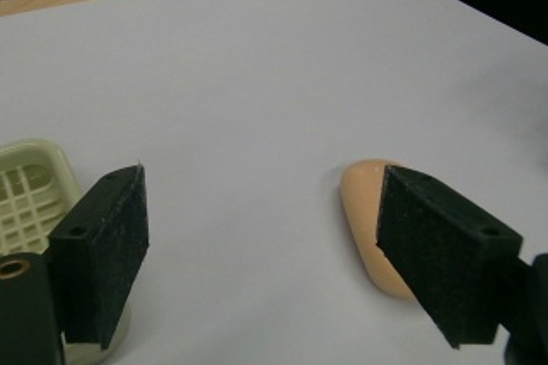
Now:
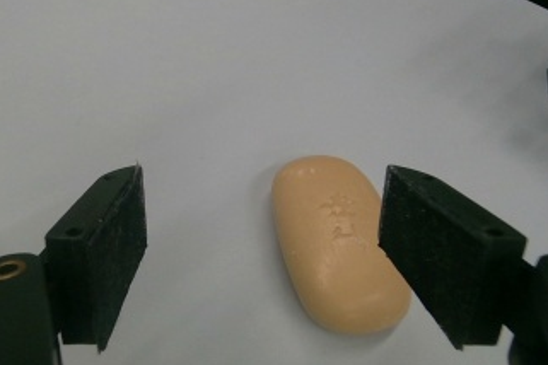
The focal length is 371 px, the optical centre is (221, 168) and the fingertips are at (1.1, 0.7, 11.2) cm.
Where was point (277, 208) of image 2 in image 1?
[346, 197]
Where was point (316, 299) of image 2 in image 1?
[379, 268]
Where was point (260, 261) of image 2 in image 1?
[330, 239]
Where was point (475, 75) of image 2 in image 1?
[508, 108]
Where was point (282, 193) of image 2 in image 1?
[350, 185]
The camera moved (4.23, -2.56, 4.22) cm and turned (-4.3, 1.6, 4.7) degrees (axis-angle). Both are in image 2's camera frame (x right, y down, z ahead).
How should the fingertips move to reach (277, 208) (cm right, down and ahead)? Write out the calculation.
Match in image 1: (346, 197)
Lens distortion: small
With the camera's turn undone = (346, 197) rotated by (4.3, -1.6, -4.7) degrees = (335, 159)
Shift in x = 335 - 277 = 58 px
Pixels from centre = 335 - 221 = 114 px
Depth = (focal length * move right - pixels from centre * move ahead) / shift = (371 * 4.23 - 114 * 4.22) / 58 = (1569.33 - 481.08) / 58 = 1088.25 / 58 = 18.8 cm
Right of the camera = (x - centre x) * depth / focal length = (277 - 221) * 18.8 / 371 = 2.8 cm
Down from the camera = (y - centre y) * depth / focal length = (208 - 168) * 18.8 / 371 = 2.0 cm
Offset = (right, down, depth) - fingertips = (2.8, 2.0, 18.8) - (1.1, 0.7, 11.2) = (1.7, 1.3, 7.6) cm
Between the fingers? no
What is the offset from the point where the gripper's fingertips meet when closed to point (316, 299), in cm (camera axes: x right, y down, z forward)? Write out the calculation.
Match in image 1: (379, 268)
Lens distortion: small
With the camera's turn undone = (379, 268) rotated by (4.3, -1.6, -4.7) degrees = (371, 225)
Shift in y = 225 - 299 = -74 px
Pixels from centre = 225 - 168 = 57 px
Depth = (focal length * move down - pixels from centre * move ahead) / shift = (371 * (-2.56) - 57 * 4.22) / (-74) = (-949.76 - 240.54) / (-74) = -1190.3 / (-74) = 16.1 cm
Right of the camera = (x - centre x) * depth / focal length = (316 - 221) * 16.1 / 371 = 4.1 cm
Down from the camera = (y - centre y) * depth / focal length = (299 - 168) * 16.1 / 371 = 5.7 cm
Offset = (right, down, depth) - fingertips = (4.1, 5.7, 16.1) - (1.1, 0.7, 11.2) = (3.0, 5.0, 4.9) cm
Between the fingers? no
